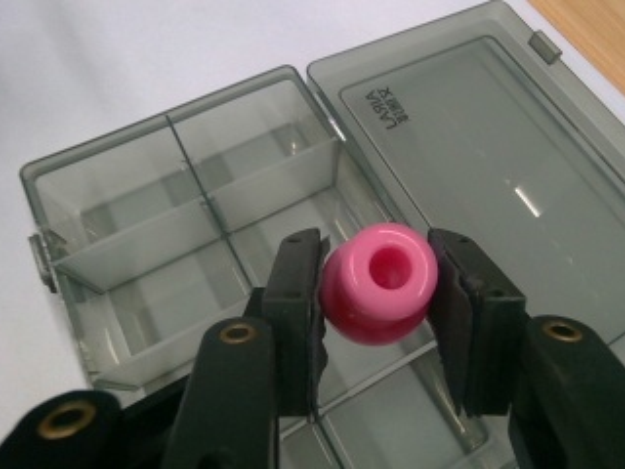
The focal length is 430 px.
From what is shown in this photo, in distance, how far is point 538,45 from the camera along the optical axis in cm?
25.9

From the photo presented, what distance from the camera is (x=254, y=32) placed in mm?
271

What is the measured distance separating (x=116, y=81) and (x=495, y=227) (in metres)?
0.232

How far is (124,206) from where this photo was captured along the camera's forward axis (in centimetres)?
22.4

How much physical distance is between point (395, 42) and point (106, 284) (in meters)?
0.217

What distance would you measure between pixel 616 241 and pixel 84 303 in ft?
0.841

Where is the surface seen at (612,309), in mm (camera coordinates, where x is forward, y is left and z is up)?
(199, -147, -37)

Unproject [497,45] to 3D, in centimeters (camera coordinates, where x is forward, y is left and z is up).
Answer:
(26.4, -11.8, 12.1)

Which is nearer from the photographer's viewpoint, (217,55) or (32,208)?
(32,208)

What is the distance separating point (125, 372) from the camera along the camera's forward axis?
163 mm

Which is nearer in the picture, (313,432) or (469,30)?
(313,432)

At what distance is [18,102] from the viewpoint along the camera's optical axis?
0.823 ft

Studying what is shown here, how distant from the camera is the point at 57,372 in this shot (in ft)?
0.637

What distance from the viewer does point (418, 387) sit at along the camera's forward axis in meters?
0.188

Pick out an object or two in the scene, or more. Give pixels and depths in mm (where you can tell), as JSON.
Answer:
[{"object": "pink bead-like ring", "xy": [379, 282]}, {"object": "divided tray", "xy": [178, 229], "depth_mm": 191}]

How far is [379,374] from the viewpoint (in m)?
0.188

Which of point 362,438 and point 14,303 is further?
point 14,303

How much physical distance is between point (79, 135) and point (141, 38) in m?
0.076
